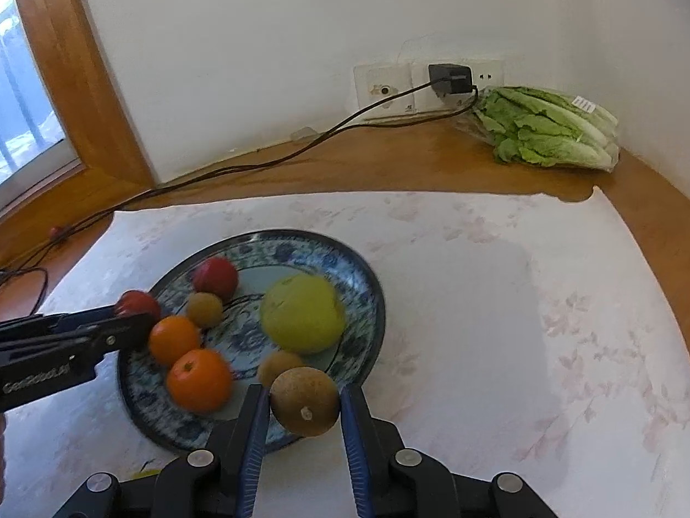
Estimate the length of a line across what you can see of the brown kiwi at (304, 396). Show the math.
Physical size ~ 2.5 cm
Endpoints: (304, 366), (304, 437)
Size in the image = 437 - 366 = 71 px
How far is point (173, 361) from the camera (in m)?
0.184
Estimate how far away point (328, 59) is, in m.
0.391
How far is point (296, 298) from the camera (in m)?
0.169
